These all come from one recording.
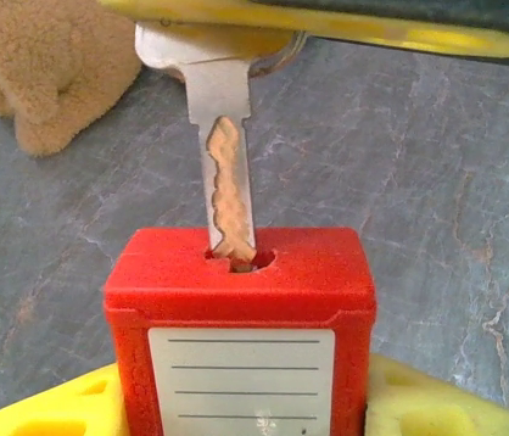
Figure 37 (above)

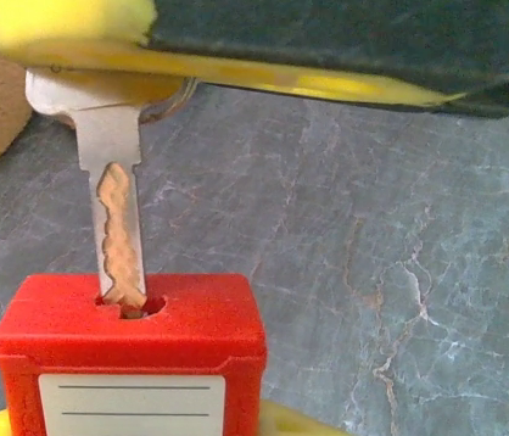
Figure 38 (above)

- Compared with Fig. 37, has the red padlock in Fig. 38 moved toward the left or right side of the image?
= left
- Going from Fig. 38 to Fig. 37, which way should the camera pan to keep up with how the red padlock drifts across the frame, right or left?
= right
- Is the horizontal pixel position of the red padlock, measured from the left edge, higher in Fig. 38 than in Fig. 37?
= no
